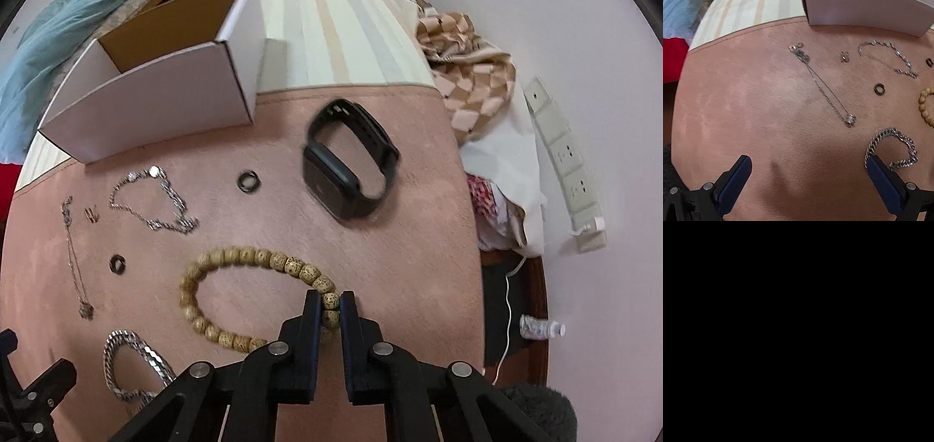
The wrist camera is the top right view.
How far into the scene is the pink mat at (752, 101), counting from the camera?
Maybe 6.5 inches.
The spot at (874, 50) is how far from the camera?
Looks like 5.9 inches.
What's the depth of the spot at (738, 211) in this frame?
6.0 inches from the camera.
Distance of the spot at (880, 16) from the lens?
Estimated at 5.0 inches.
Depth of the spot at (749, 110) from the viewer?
Roughly 6.5 inches from the viewpoint.
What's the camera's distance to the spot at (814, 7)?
Roughly 5.2 inches from the viewpoint.
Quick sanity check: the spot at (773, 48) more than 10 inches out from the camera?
No.
